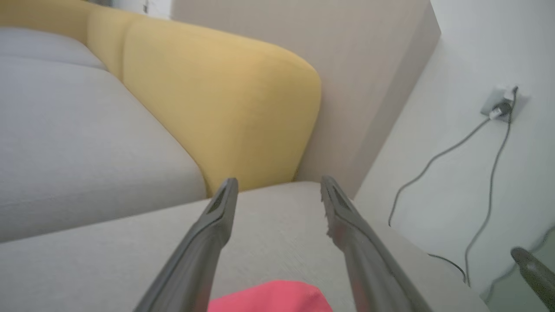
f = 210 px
**Which is the far one, the point at (90,12) or the point at (497,105)?**
point at (90,12)

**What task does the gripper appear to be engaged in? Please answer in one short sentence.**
The gripper appears to be reaching towards a reddish-pink item on the sofa.

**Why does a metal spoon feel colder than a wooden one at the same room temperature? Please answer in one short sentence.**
Metal conducts heat away from the hand more quickly than wood does.

**Does the point at (357,127) appear deeper in the image than the point at (95,192)? (Y/N)**
Y

**From this vantage point, how far off is the spot at (225,99)? Use cm. Leave out the unit.**
53.4

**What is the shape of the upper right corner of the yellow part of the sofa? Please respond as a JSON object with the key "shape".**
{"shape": "rounded"}

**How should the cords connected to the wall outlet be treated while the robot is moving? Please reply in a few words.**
Avoid snagging or pulling them.

**What's the range from the camera to the point at (274,264)? Use cm. Leave out the unit.**
30.1

